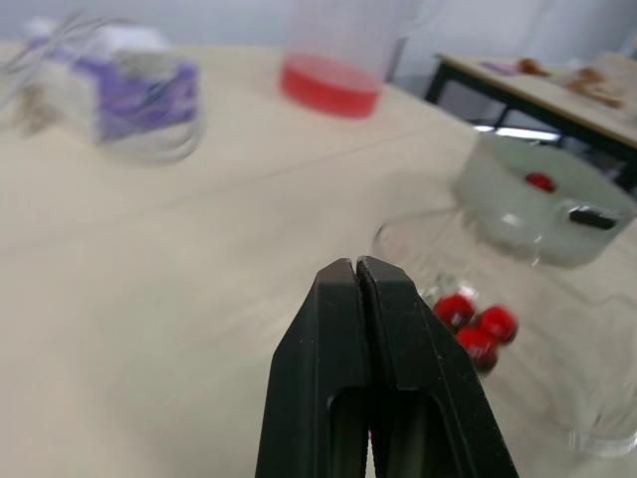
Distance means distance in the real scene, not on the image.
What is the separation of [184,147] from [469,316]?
31.2 centimetres

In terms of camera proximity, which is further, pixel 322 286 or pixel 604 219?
pixel 604 219

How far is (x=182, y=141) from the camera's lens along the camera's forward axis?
1.341 ft

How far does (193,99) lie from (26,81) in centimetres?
15.9

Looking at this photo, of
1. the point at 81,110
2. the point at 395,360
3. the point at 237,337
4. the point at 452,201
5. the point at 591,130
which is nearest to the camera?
the point at 395,360

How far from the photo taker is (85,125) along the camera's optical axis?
1.197 feet

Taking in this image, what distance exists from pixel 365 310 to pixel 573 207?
374 mm

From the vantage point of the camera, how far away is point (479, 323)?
0.941 ft

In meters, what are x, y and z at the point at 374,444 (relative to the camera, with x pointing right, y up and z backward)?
(0.009, -0.033, -0.063)

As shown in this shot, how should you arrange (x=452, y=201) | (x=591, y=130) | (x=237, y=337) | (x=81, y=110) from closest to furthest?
(x=237, y=337), (x=81, y=110), (x=452, y=201), (x=591, y=130)

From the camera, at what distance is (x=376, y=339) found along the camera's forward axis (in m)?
0.06

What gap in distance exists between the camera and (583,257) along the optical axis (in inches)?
16.24

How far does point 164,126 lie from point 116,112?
5.7 centimetres

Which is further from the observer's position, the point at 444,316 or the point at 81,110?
the point at 81,110

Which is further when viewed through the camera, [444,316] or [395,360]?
[444,316]

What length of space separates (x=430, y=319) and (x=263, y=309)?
19.8 centimetres

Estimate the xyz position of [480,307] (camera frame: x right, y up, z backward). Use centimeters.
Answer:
(13.3, -5.6, -32.3)

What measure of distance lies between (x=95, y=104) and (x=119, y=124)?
0.088 ft

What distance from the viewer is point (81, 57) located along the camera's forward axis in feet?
1.15

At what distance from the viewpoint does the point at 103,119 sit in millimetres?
356

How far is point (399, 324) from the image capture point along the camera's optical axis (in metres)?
0.07

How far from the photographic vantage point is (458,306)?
0.29 meters

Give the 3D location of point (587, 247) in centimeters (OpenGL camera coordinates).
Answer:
(27.7, -0.8, -40.0)
